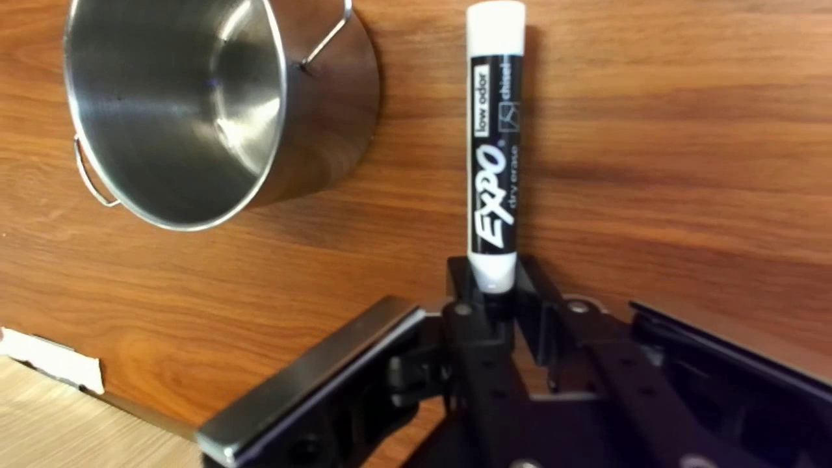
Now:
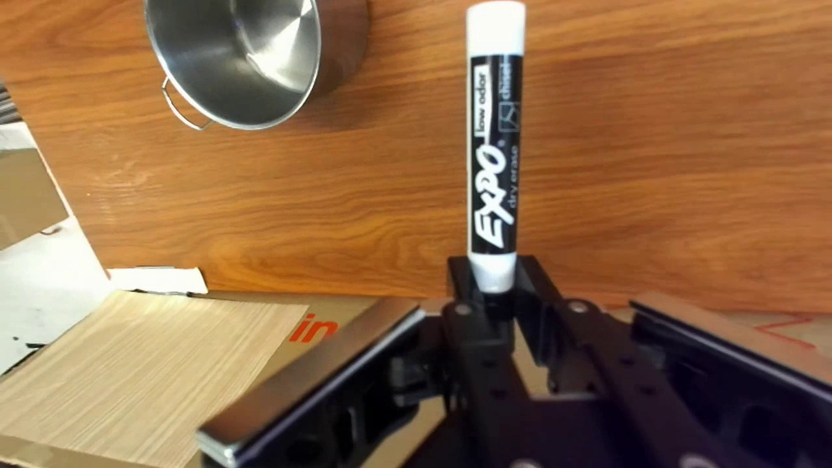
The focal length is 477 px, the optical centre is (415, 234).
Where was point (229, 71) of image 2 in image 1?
[182, 133]
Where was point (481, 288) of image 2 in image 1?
moved
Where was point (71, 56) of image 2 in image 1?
[27, 75]
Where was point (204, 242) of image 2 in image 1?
[115, 330]
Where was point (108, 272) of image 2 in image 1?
[2, 330]
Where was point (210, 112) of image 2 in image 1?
[120, 187]
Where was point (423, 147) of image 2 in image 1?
[413, 296]
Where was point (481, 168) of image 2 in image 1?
moved
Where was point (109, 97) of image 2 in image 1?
[54, 132]
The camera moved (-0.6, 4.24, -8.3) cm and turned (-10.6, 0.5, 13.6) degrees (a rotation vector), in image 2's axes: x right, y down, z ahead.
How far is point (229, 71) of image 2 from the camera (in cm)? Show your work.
In image 1: (182, 133)
Lens distortion: small
Without the rotation = (182, 133) rotated by (10.6, -0.5, -13.6) degrees = (137, 99)
Disparity in x = 137 - 229 = -92 px
Pixels from centre = 137 - 415 = -278 px
Depth = (focal length × move right - pixels from centre × move ahead) / disparity = (477 × (-0.6) - (-278) × (-8.3)) / (-92) = (-286.2 - 2307.4) / (-92) = -2593.6 / (-92) = 28.2 cm
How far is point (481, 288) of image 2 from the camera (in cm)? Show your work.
In image 1: it moved, so can't triangulate
Depth by eye ≈ 15.8 cm
